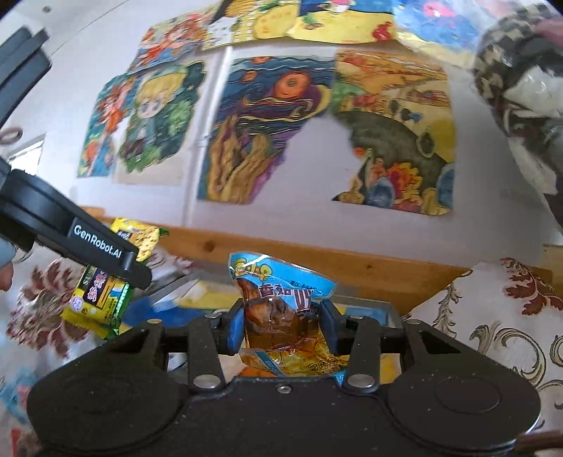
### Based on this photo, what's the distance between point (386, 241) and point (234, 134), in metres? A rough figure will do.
0.39

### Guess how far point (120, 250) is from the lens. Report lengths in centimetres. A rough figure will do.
12

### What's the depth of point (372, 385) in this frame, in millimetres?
53

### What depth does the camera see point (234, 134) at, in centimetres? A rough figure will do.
54

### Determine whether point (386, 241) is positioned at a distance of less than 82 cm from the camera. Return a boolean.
true

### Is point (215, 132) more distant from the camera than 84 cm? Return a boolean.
false

